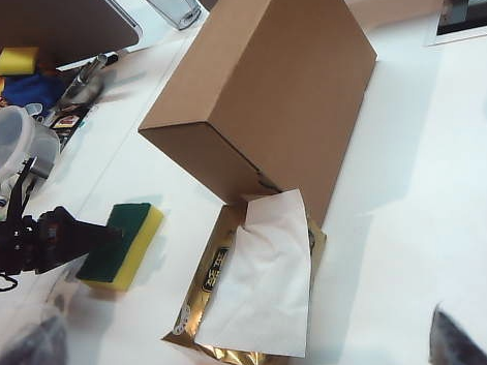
The tissue pack @ (256, 291) lies roughly 298 millimeters from the fingertips.
